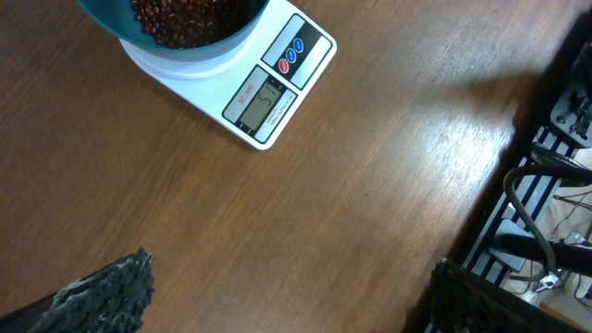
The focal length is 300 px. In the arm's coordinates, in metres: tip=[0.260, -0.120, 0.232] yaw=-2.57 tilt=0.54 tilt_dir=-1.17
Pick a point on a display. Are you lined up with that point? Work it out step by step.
Display: at (265, 98)
Spot straight below the gripper: (272, 212)
Offset right in the picture ~ -0.010 m
Offset up in the picture ~ 0.123 m
Picture right, in the arm's axes = (cos(yaw), sin(yaw)) = (cos(-2.57), sin(-2.57)) = (-0.841, -0.541)
Picture up, in the arm's axes = (-sin(yaw), cos(yaw)) = (0.541, -0.841)
Move = offset right * picture right + offset up * picture up = -0.010 * (-0.841, -0.541) + 0.123 * (0.541, -0.841) = (0.075, -0.098) m
New position = tip + move = (0.260, -0.120) + (0.075, -0.098) = (0.335, -0.218) m
Distance to move = sqrt(0.075**2 + (-0.098)**2) = 0.123 m
Lined up (within 0.02 m)? 0.123 >= 0.02, so no
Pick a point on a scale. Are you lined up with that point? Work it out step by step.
Scale: at (247, 86)
Spot straight below the gripper: (272, 212)
Offset right in the picture ~ -0.029 m
Offset up in the picture ~ 0.134 m
Picture right, in the arm's axes = (cos(yaw), sin(yaw)) = (cos(-2.57), sin(-2.57)) = (-0.841, -0.541)
Picture up, in the arm's axes = (-sin(yaw), cos(yaw)) = (0.541, -0.841)
Move = offset right * picture right + offset up * picture up = -0.029 * (-0.841, -0.541) + 0.134 * (0.541, -0.841) = (0.097, -0.097) m
New position = tip + move = (0.260, -0.120) + (0.097, -0.097) = (0.357, -0.217) m
Distance to move = sqrt(0.097**2 + (-0.097)**2) = 0.137 m
Lined up (within 0.02 m)? 0.137 >= 0.02, so no
